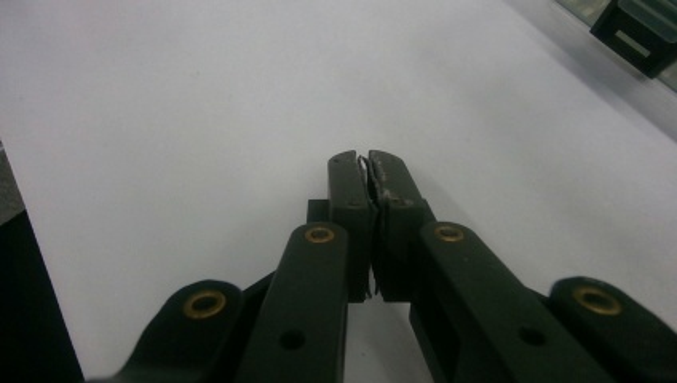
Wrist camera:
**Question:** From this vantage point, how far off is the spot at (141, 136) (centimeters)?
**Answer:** 12.7 cm.

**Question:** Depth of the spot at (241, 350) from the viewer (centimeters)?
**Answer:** 5.8 cm.

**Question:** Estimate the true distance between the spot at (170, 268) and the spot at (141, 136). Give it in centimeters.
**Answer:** 5.2 cm.

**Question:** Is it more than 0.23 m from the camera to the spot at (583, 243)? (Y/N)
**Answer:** N.

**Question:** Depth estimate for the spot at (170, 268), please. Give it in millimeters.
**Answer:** 108 mm.

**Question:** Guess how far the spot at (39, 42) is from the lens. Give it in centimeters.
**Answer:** 14.9 cm.

